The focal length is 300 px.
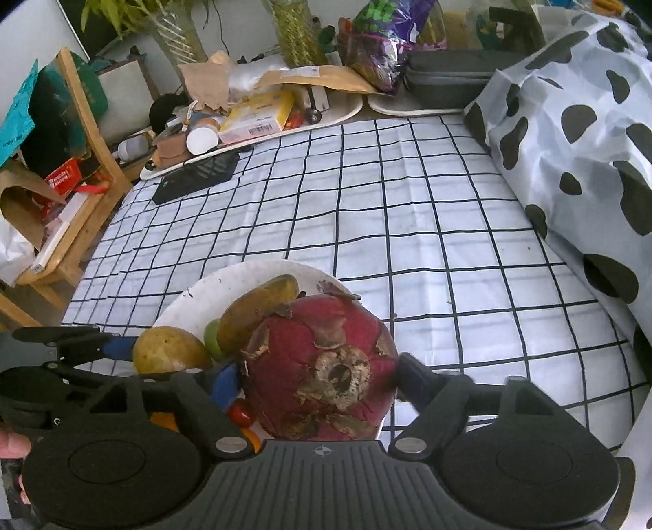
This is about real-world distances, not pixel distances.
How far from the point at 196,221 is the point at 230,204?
50 mm

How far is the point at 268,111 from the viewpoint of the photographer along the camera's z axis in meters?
0.416

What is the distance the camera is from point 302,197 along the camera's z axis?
1.058 feet

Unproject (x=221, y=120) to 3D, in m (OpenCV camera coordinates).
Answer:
(-0.176, -0.285, 0.459)

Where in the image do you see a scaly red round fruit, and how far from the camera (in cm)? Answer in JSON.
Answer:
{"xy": [320, 371], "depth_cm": 11.1}

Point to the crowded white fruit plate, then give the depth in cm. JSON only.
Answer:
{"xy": [195, 294], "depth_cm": 24.5}

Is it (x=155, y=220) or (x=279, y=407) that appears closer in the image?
(x=279, y=407)

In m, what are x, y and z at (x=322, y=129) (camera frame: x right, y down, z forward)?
(0.001, -0.221, 0.398)

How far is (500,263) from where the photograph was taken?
0.214 metres

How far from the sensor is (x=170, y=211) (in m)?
0.391

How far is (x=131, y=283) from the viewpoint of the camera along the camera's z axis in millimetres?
329

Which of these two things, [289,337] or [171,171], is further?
[171,171]

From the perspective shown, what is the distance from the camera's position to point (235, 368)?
0.384 feet

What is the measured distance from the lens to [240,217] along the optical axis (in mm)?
333

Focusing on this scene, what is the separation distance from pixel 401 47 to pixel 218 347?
454 millimetres

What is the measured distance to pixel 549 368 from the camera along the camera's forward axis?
0.519ft

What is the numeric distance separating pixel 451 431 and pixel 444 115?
41.7 centimetres

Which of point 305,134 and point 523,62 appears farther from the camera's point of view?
point 305,134

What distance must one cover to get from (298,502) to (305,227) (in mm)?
269
